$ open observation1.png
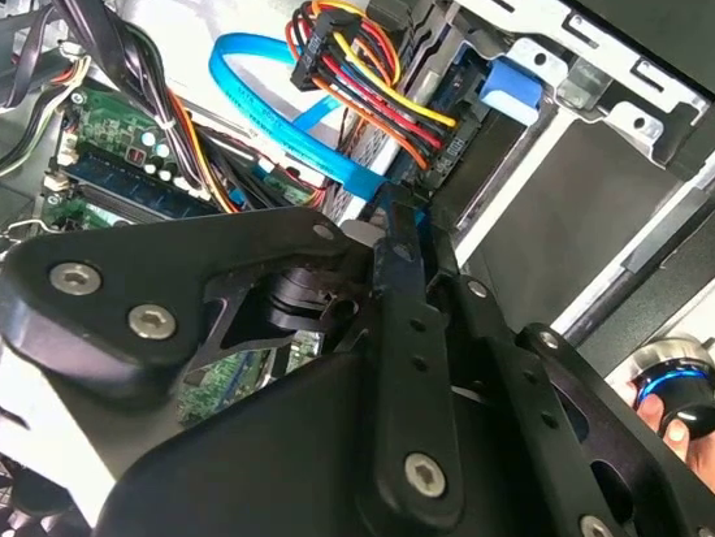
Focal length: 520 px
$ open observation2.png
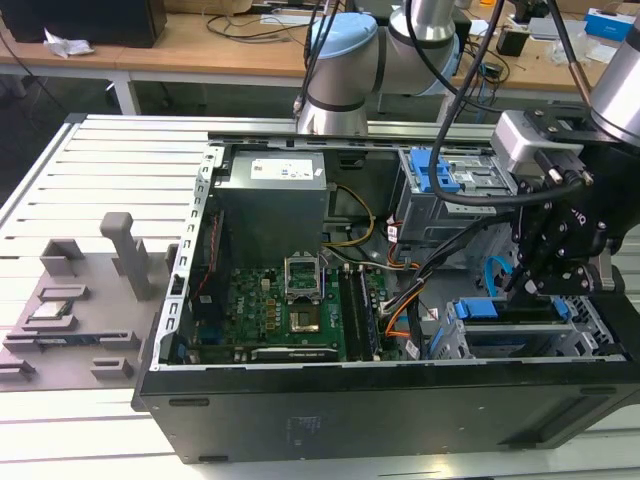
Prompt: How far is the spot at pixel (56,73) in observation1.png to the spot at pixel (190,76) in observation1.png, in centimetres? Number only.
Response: 7.0

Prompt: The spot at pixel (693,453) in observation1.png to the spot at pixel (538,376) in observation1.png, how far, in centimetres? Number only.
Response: 40.8

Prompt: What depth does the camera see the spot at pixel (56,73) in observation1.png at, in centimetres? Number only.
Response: 25.6

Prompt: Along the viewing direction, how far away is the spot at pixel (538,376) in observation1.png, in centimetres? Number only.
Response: 9.4

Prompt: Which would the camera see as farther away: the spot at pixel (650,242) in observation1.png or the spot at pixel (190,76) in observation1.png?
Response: spot at pixel (190,76) in observation1.png

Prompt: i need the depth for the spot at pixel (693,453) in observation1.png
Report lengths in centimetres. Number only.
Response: 40.3

